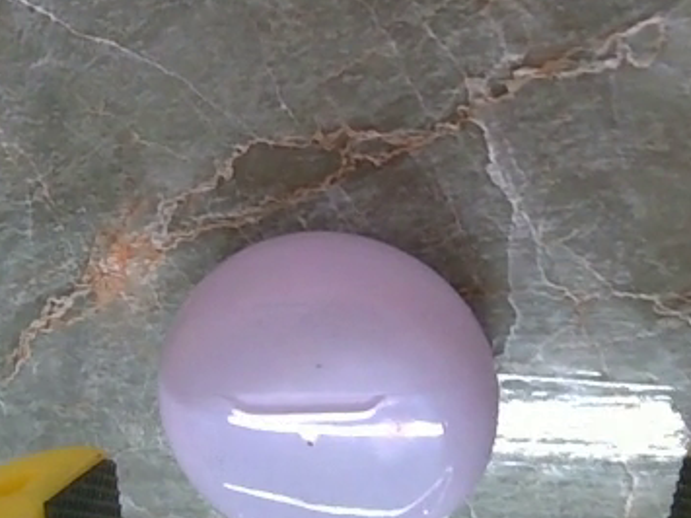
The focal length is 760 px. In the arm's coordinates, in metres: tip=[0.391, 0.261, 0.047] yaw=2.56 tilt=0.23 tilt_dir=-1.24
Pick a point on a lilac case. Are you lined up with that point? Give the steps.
Lilac case: pixel (329, 392)
Where the gripper would land: (405, 440)
Error right in the picture: about -0.010 m
Error up in the picture: about 0.006 m
Picture right, in the arm's axes = (cos(yaw), sin(yaw)) = (cos(2.56), sin(2.56)) = (-0.836, 0.549)
Picture up, in the arm's axes = (-sin(yaw), cos(yaw)) = (-0.549, -0.836)
Move = error right * picture right + error up * picture up = -0.010 * (-0.836, 0.549) + 0.006 * (-0.549, -0.836) = (0.005, -0.011) m
Target = tip + move = (0.391, 0.261) + (0.005, -0.011) = (0.396, 0.250) m
Distance to move = sqrt(0.005^2 + (-0.011)^2) = 0.012 m
Lined up (within 0.02 m)? 0.012 < 0.02, so yes
